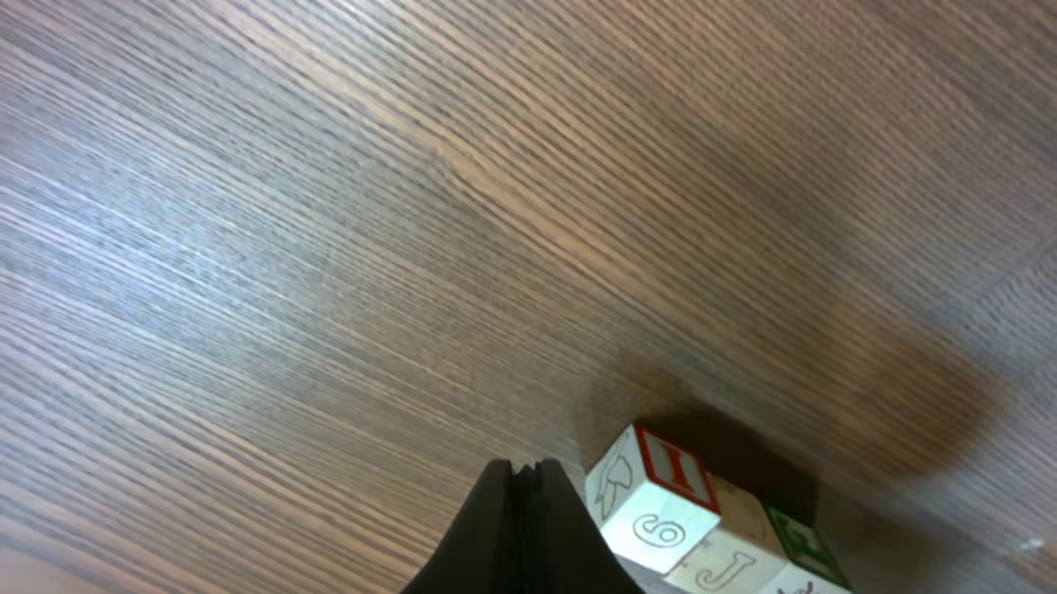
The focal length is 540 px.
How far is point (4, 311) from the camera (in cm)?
17.7
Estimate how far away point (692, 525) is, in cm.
16.8
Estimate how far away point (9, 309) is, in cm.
17.7
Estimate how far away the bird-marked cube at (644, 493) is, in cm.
16.7
